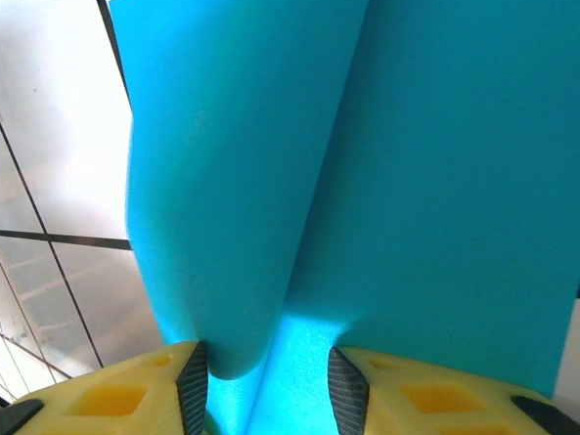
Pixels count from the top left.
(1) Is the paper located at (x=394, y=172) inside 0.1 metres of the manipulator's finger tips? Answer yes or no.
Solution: yes
